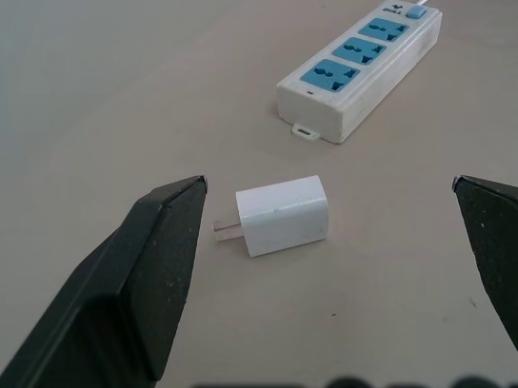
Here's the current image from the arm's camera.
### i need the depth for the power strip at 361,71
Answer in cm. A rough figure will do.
27 centimetres.

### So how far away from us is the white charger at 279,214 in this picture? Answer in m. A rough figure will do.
0.19 metres.

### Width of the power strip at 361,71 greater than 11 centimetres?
No.

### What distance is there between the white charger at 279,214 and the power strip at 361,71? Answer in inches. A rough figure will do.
5 inches.

